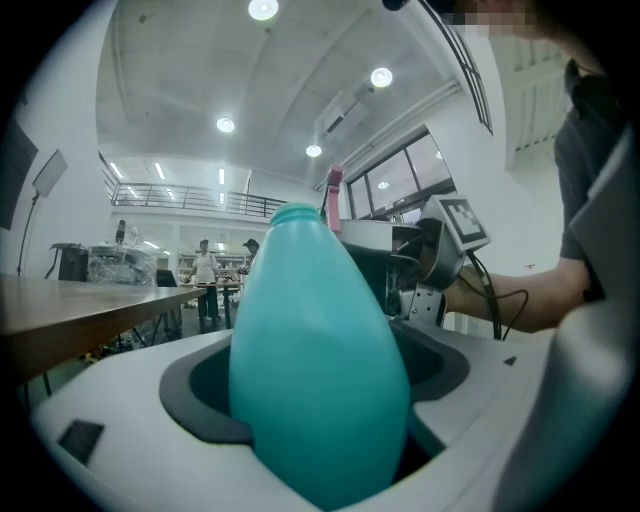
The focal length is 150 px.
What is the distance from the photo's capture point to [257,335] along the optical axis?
0.048 meters

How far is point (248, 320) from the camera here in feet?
0.172

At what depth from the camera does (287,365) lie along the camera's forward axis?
42 mm

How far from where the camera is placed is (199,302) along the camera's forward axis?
5.482ft

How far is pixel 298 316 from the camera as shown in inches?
1.95

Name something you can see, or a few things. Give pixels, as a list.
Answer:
- teal spray bottle (320,359)

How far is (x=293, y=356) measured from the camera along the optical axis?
0.043 m
